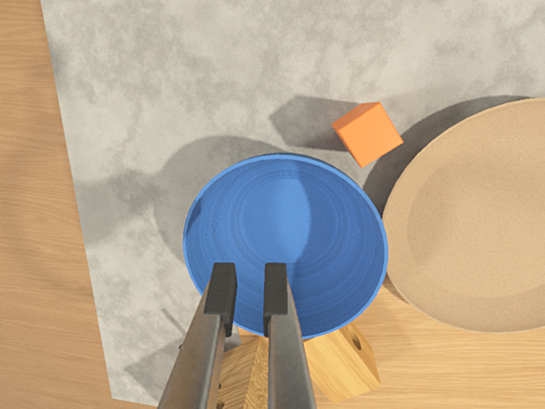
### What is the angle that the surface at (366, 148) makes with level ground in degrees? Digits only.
0

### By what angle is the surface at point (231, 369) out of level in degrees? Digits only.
90

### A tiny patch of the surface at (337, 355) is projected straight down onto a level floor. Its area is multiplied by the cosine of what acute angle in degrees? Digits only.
0

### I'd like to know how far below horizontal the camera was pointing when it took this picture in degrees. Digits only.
70

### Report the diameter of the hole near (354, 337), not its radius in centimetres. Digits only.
2

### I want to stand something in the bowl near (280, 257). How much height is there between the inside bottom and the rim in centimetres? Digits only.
7

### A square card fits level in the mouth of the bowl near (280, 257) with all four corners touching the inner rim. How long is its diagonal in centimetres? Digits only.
14

